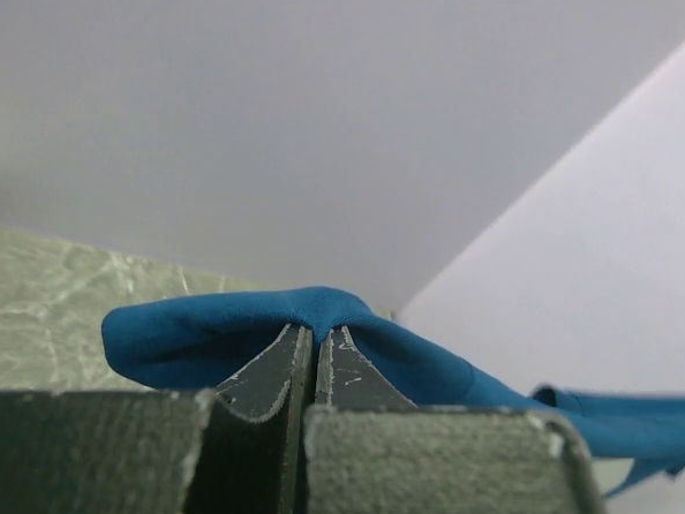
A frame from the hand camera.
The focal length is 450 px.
**Would you say the spot at <648, 305> sits under 100 cm away from the camera?
[1] No
[2] Yes**
2

**What's the straight distance from the spot at <516, 237> over to the spot at <147, 334>?
[1] 96.5 cm
[2] 145.1 cm
[3] 64.2 cm
[4] 218.2 cm**
1

**What is the distance between the camera and the spot at <619, 152>?
[1] 86.7 cm
[2] 133.8 cm**
1

